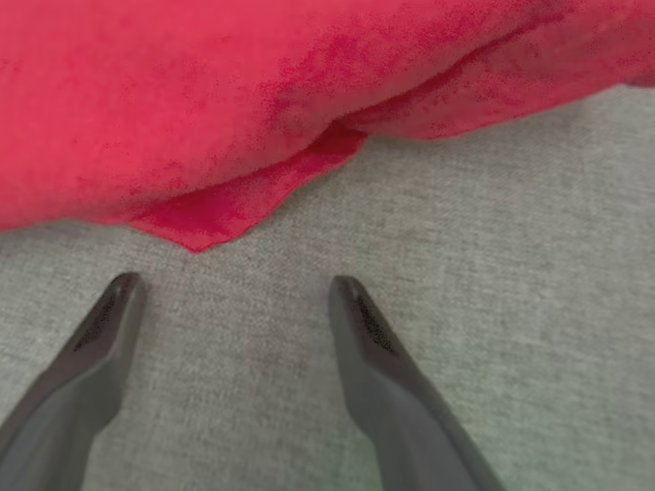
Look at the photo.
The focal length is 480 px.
So which is further, point (423, 94) or point (536, 266)? Answer in a sentence.
Ranking point (423, 94) and point (536, 266) by depth, the farther comes out as point (536, 266).
Compute the norm of the vector from point (629, 242) to point (444, 65). No need to be exact. Answer in a sentence.
The distance separating point (629, 242) and point (444, 65) is roughly 3 inches.
How much is the distance from point (536, 266) to point (155, 277)? No need to be exact. Answer in a sentence.
The vector from point (536, 266) to point (155, 277) has a length of 3 inches.
